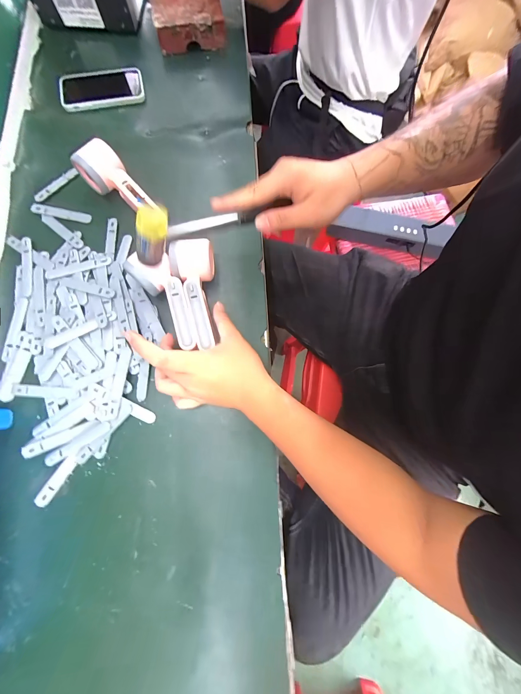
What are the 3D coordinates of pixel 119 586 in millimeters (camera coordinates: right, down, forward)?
(-171, 292, 307)

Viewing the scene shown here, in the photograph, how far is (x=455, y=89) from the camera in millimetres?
1160

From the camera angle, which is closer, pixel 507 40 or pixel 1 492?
pixel 1 492

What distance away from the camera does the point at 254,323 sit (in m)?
0.378

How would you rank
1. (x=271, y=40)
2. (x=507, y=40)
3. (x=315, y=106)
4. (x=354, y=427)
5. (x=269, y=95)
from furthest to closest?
(x=507, y=40) > (x=271, y=40) > (x=269, y=95) > (x=315, y=106) > (x=354, y=427)

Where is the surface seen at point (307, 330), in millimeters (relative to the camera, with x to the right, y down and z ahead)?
(98, -35, 521)

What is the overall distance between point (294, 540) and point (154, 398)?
30.4cm

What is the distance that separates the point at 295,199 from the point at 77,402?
1.243 feet

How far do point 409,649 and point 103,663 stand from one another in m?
1.248

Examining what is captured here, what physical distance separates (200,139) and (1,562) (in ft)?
2.256

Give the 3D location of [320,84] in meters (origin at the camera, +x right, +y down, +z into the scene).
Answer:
(0.135, -0.584, 0.561)

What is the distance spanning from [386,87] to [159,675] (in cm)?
103.4

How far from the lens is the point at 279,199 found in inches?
11.07

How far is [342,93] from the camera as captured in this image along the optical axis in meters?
0.549

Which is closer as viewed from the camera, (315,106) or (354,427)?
(354,427)

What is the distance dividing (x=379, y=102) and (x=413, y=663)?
177.3 cm

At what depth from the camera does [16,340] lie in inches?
14.18

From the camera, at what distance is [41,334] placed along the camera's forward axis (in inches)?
14.25

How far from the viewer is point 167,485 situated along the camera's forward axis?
1.084ft

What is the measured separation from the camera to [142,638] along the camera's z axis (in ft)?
0.966

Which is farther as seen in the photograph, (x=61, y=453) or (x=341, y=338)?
(x=341, y=338)

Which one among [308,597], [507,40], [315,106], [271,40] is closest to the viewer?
[308,597]

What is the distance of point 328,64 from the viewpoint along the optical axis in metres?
0.646
